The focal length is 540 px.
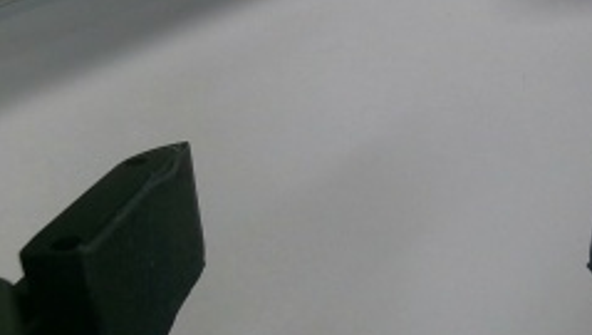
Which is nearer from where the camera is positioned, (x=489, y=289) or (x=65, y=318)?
(x=65, y=318)

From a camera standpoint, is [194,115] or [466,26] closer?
[194,115]

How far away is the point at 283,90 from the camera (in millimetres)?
229

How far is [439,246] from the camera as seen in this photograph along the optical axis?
0.200 metres

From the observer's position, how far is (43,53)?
0.229 meters

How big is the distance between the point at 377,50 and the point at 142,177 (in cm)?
17.0

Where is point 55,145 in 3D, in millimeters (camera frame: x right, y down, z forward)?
(-88, -8, 211)

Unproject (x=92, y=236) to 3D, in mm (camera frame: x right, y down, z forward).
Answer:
(-27, 9, 76)

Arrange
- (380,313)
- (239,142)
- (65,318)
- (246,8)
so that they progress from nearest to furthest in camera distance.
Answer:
1. (65,318)
2. (380,313)
3. (239,142)
4. (246,8)

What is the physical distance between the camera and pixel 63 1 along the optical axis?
242mm

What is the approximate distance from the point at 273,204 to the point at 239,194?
13 mm

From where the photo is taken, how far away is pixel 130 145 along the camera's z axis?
21.2cm

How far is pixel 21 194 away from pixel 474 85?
0.186m

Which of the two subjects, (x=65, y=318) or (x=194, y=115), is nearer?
(x=65, y=318)

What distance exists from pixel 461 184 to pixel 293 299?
8.2 centimetres

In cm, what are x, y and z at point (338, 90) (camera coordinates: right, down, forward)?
(1.9, -3.2, 23.0)

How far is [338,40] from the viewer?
0.242 meters

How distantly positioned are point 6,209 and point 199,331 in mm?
80

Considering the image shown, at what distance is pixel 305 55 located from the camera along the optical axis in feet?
0.779

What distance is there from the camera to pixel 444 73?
0.782ft

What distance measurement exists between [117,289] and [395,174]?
0.149m

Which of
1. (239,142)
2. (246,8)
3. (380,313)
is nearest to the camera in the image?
(380,313)

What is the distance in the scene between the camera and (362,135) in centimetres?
22.1
